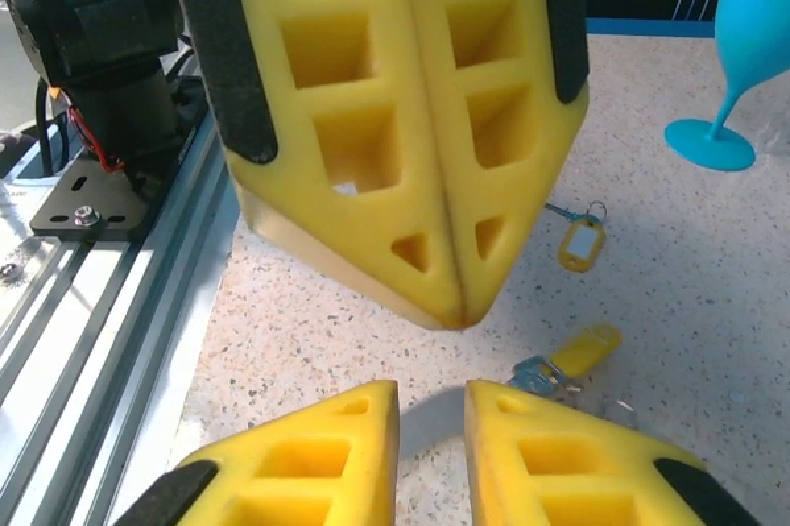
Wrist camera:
- Taking x to grow rightward, would the offset dx = x_centre - x_object for the keys near (582, 352) be positive or negative? Return JSON.
- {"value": "negative"}
- To make the centring error on the keys near (582, 352) worse, should the camera be rotated left or right? Return JSON.
- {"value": "left"}
- If the arm jogs its gripper a bit to the right in the camera image, does that move it away from or toward the yellow tag near (577, 245)? Return JSON.
- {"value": "toward"}
